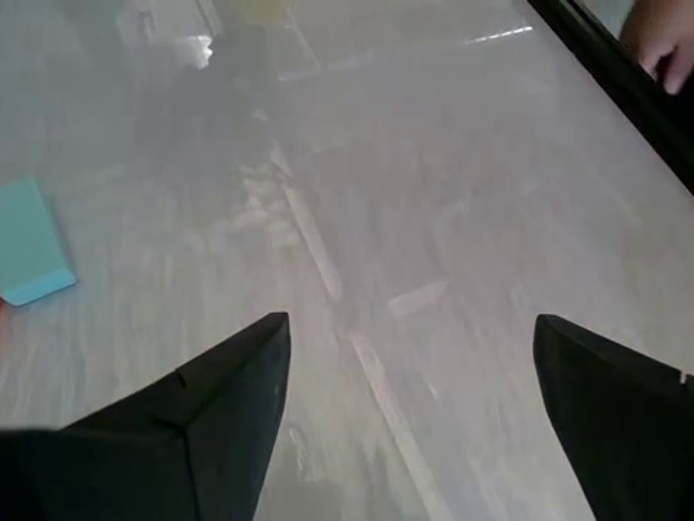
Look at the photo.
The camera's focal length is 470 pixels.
Relative to the teal block at (33, 272), is a rightward gripper move in the camera view a move toward or away from it?
Answer: away from
Turning the camera which way, right or left, would fail to move the teal block at (33, 272) toward the centre of the frame?
Answer: right
